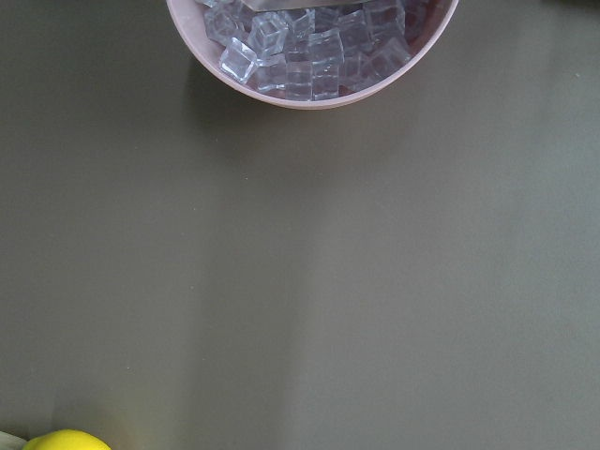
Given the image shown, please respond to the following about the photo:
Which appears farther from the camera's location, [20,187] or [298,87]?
[20,187]

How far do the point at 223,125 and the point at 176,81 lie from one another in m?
0.059

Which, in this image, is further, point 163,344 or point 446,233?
point 163,344

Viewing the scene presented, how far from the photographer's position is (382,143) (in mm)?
370

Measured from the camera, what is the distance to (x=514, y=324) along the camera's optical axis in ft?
1.182

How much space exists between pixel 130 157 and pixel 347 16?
22.2 cm

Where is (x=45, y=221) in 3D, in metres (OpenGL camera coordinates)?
(-0.237, 0.002, -0.401)

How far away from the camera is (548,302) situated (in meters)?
0.357

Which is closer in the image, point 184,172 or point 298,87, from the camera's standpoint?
point 298,87

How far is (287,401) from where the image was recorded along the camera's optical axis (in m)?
0.380

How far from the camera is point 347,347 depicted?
0.374 m

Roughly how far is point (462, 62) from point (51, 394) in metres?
0.473

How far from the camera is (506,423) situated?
361mm

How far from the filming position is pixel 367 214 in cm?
37.2

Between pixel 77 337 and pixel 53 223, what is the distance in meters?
0.108

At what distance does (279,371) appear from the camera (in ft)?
1.248

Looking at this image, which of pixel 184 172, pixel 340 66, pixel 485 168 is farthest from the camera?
pixel 184 172

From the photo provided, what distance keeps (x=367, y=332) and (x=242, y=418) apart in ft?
0.446

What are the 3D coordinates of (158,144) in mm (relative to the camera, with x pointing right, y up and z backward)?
(-128, 71, -390)

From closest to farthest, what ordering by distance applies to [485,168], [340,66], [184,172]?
[340,66], [485,168], [184,172]

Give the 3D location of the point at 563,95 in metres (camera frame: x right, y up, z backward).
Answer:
(0.216, 0.106, -0.355)

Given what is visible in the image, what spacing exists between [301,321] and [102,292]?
7.24 inches

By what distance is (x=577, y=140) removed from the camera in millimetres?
354
